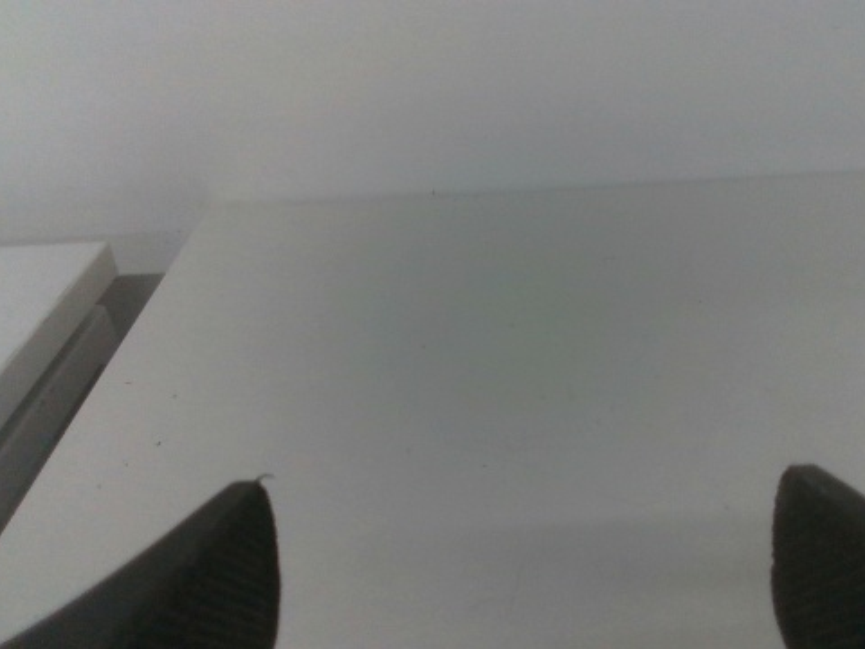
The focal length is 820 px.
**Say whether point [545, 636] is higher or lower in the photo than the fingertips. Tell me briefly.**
Point [545, 636] is lower in the photo.

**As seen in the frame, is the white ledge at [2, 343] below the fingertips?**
No.

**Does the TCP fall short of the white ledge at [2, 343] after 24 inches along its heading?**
no

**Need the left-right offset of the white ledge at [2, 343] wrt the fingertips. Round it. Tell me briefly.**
11 inches to the left, more or less.

